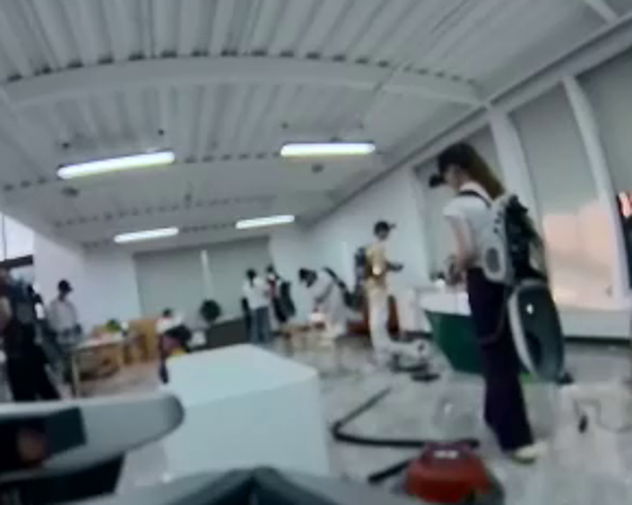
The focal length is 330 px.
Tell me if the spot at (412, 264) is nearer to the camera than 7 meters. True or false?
true
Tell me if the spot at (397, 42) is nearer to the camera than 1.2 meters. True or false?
false
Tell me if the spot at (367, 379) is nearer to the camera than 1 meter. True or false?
false
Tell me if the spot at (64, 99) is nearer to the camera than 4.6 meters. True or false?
true
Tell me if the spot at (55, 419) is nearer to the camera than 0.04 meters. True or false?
false
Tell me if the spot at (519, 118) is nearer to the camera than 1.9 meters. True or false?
false
